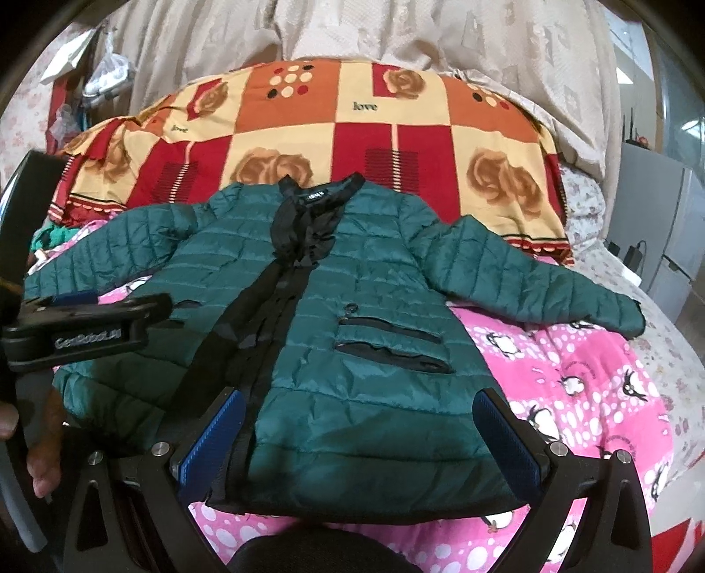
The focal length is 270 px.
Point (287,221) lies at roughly 18.0 inches from the camera.
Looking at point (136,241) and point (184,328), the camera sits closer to point (184,328).
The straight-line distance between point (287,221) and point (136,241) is 11.4 inches.
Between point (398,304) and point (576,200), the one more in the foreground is point (398,304).
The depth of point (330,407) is 7.5 inches.
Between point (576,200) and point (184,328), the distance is 35.6 inches.
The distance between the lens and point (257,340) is 9.2 inches.
